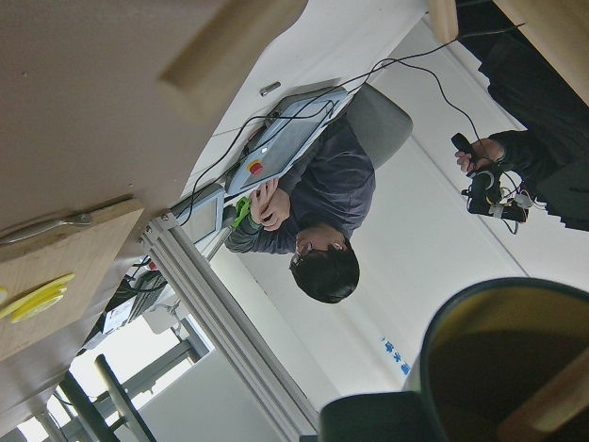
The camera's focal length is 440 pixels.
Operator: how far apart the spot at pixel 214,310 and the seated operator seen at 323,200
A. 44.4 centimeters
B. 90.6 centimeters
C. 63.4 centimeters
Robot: B
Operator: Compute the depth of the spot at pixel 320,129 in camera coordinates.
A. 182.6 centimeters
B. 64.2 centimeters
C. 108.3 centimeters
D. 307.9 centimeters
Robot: C
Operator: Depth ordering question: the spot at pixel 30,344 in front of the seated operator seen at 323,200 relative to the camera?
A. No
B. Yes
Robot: B
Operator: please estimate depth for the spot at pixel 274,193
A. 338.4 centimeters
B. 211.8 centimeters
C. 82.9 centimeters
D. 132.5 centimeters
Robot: D
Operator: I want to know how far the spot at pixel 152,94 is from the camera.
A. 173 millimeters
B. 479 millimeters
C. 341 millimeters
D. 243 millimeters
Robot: C
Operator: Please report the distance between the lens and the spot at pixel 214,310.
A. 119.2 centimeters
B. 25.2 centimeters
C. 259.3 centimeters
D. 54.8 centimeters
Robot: D
